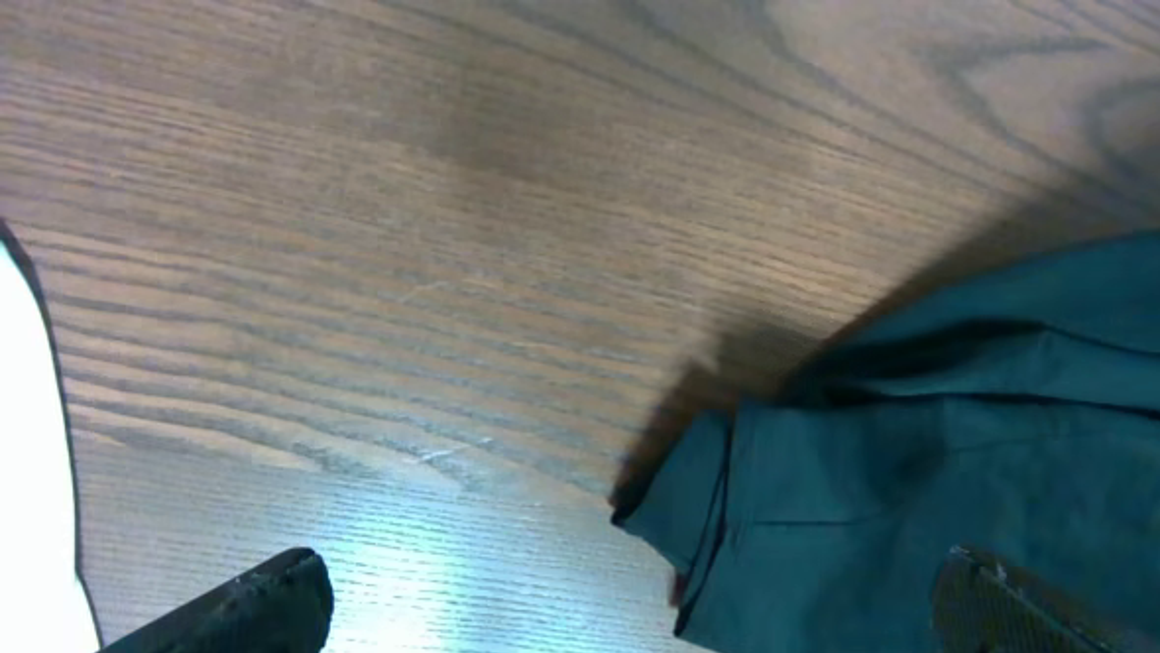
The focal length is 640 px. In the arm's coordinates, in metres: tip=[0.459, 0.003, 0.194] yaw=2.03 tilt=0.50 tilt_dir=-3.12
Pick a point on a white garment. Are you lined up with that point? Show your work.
White garment: at (46, 612)
Where the gripper would land: (531, 423)
Offset right in the image ≈ -0.189 m
Offset up in the image ≈ -0.074 m
Image right, in the arm's axes = (cos(yaw), sin(yaw)) = (cos(2.03), sin(2.03)) = (-0.443, 0.896)
Image up, in the arm's axes = (-sin(yaw), cos(yaw)) = (-0.896, -0.443)
Move = offset right * image right + offset up * image up = -0.189 * (-0.443, 0.896) + (-0.074) * (-0.896, -0.443) = (0.150, -0.137) m
Target = tip + move = (0.459, 0.003) + (0.150, -0.137) = (0.609, -0.134) m
Length of the move = sqrt(0.150^2 + (-0.137)^2) = 0.203 m
Lined up (within 0.02 m)? 0.203 >= 0.02, so no
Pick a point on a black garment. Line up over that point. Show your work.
Black garment: at (1025, 423)
Where the gripper would land: (531, 423)
Offset right in the image ≈ 0.251 m
Offset up in the image ≈ -0.002 m
Image right, in the arm's axes = (cos(yaw), sin(yaw)) = (cos(2.03), sin(2.03)) = (-0.443, 0.896)
Image up, in the arm's axes = (-sin(yaw), cos(yaw)) = (-0.896, -0.443)
Move = offset right * image right + offset up * image up = 0.251 * (-0.443, 0.896) + (-0.002) * (-0.896, -0.443) = (-0.109, 0.226) m
Target = tip + move = (0.459, 0.003) + (-0.109, 0.226) = (0.350, 0.229) m
Length of the move = sqrt((-0.109)^2 + 0.226^2) = 0.251 m
Lined up already (within 0.02 m)? 0.251 >= 0.02, so no
